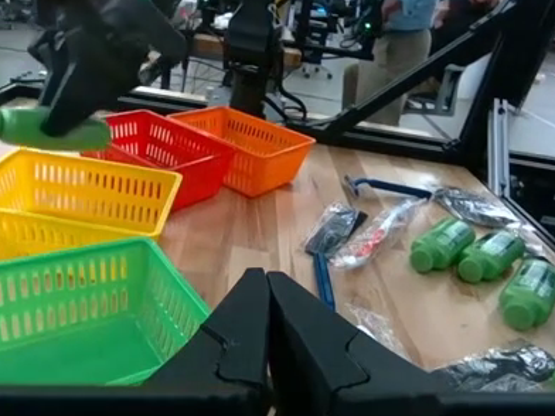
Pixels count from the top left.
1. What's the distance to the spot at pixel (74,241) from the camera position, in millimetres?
Roughly 341 mm
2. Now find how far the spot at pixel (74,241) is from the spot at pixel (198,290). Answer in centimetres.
Roughly 11 cm
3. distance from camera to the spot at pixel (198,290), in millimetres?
Roughly 395 mm
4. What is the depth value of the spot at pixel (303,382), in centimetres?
Roughly 7 cm
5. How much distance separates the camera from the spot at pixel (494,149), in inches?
Roughly 31 in
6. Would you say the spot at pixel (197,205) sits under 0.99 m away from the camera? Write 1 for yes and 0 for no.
1
